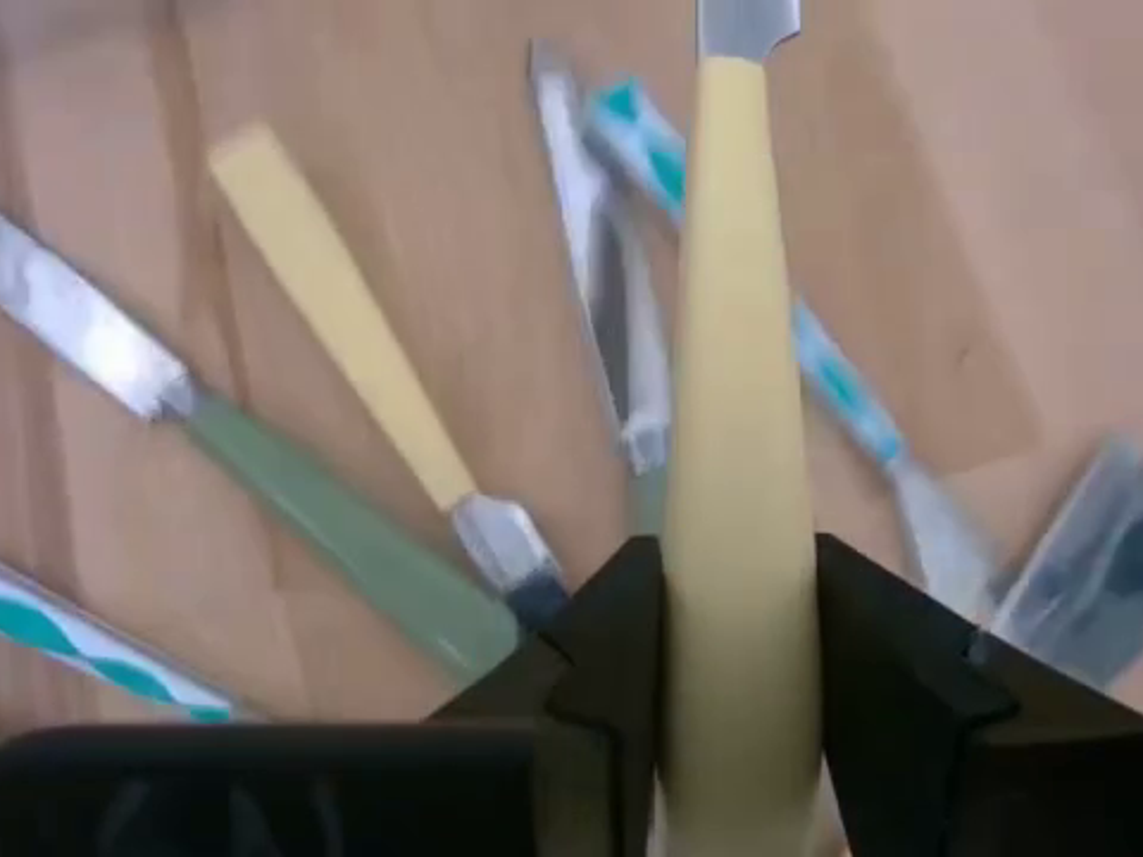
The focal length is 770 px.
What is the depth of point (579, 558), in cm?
18.5
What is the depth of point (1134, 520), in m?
0.186
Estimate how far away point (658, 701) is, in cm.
8.6
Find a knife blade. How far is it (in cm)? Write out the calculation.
Location: (608, 258)
Edge pixels: (577, 292), (649, 275)
Size in pixels = √((649 − 577)² + (292 − 275)²) = 74 px
Physical size ≈ 1.9 cm
Depth = focal length × physical size / size in pixels = 770 × 1.9 / 74 = 19.8 cm
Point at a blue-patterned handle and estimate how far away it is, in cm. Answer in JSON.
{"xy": [629, 127], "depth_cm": 19.9}
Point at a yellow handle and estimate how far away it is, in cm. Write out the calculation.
Location: (279, 213)
Edge pixels: (319, 337), (374, 301)
Size in pixels = √((374 − 319)² + (337 − 301)²) = 66 px
Physical size ≈ 1.7 cm
Depth = focal length × physical size / size in pixels = 770 × 1.7 / 66 = 19.8 cm
